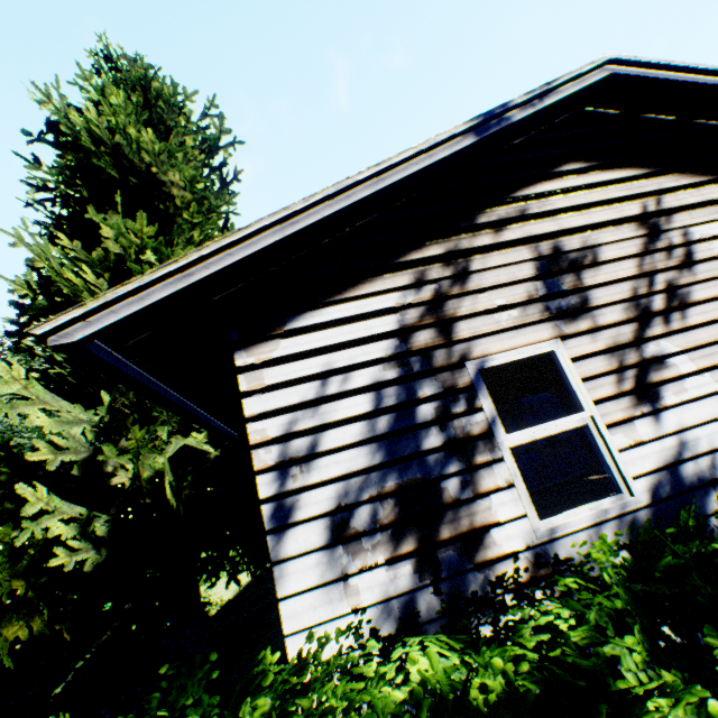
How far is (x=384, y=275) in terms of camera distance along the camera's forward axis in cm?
376

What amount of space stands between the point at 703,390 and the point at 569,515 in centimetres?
195

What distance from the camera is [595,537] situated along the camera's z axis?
2.97m

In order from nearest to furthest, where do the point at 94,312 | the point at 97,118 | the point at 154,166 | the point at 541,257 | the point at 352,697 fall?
the point at 352,697
the point at 94,312
the point at 541,257
the point at 97,118
the point at 154,166

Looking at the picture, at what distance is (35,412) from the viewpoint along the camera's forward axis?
6.25m

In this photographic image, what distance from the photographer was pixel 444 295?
3721mm

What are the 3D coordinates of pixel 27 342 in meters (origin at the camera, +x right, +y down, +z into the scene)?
(-8.37, -0.41, 9.06)

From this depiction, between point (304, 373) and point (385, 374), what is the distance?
0.75 metres

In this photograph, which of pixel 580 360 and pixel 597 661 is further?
pixel 580 360

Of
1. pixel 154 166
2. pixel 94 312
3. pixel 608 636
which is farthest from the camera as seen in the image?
pixel 154 166

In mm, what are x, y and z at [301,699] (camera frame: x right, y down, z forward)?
(-208, 1226, 1293)

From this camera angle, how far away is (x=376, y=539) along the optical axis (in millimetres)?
2859

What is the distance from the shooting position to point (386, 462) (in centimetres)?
308

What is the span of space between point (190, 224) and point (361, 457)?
9.81 meters

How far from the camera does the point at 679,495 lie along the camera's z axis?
3.14 m

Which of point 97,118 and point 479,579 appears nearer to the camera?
point 479,579

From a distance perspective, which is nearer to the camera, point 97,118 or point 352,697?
point 352,697

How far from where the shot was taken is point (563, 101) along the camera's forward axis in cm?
429

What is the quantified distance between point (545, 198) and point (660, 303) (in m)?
1.73

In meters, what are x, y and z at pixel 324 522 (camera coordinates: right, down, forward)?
(-0.27, 1.31, 2.88)

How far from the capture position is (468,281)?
3807mm

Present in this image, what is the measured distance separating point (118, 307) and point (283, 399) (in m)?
1.50

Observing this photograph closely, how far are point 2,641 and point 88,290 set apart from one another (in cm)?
628
